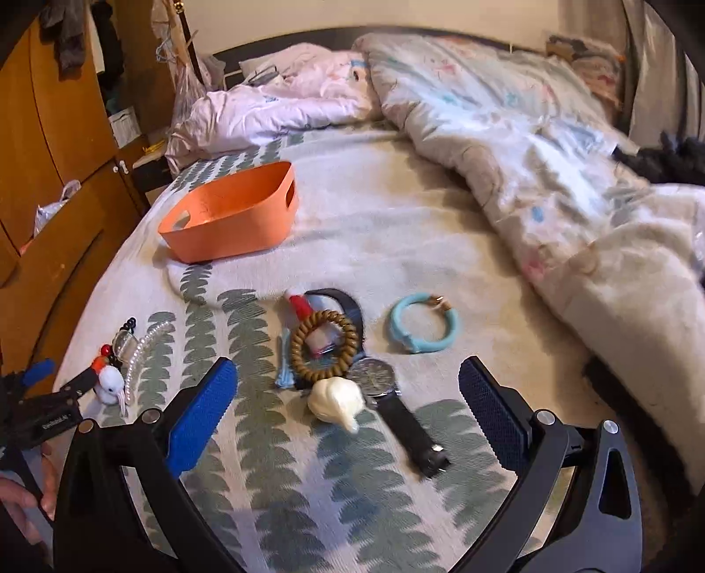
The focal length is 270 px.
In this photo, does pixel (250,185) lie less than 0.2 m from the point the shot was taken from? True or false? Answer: false
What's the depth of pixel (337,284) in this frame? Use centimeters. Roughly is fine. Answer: approx. 26 cm
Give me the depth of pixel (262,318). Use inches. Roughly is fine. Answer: approx. 10 in
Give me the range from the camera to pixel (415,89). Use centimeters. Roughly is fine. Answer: approx. 62 cm
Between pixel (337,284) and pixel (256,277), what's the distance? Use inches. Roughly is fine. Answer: approx. 4 in
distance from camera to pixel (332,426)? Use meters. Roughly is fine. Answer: approx. 0.17 m
